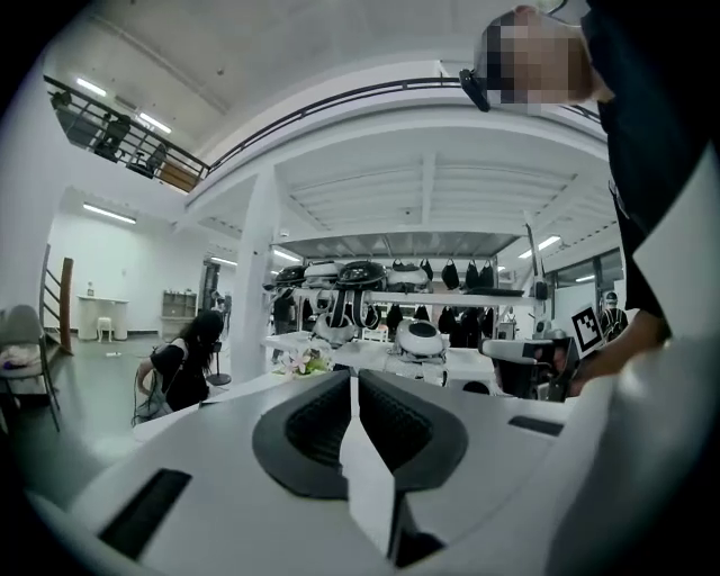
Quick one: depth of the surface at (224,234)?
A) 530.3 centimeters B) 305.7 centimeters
B

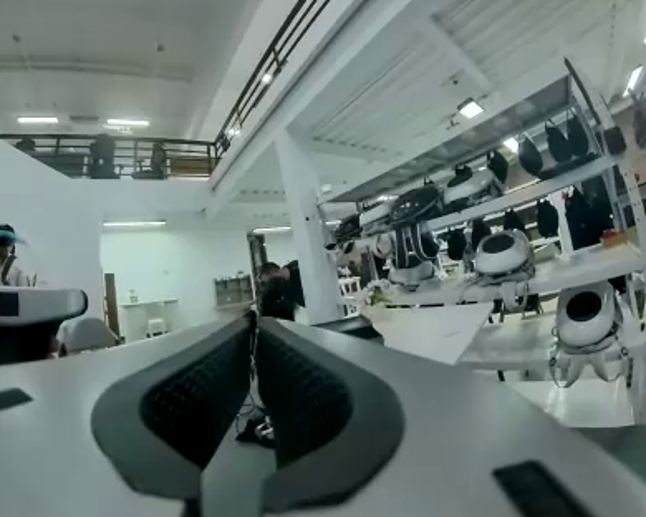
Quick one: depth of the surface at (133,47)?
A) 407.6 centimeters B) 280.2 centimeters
B

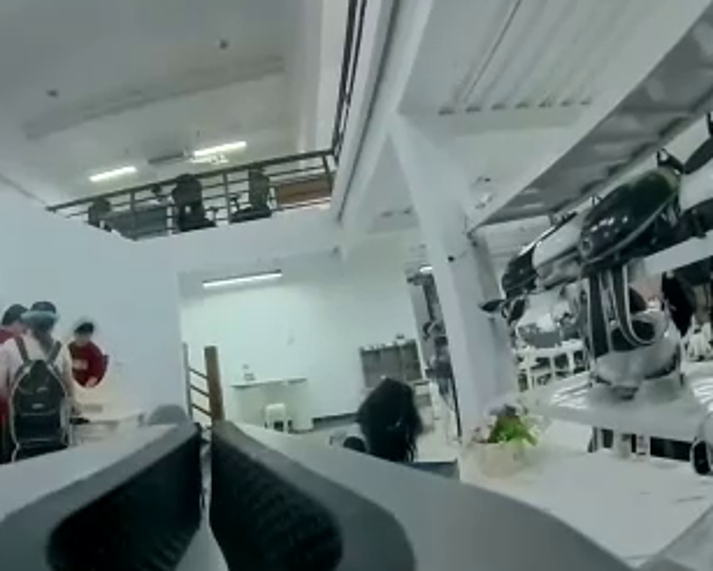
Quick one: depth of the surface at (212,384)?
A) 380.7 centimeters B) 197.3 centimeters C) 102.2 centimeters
A

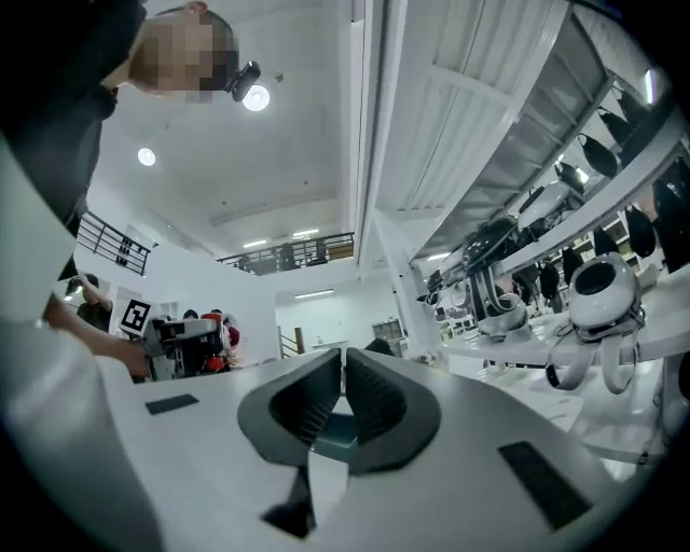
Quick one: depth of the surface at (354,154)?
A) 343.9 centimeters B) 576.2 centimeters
A

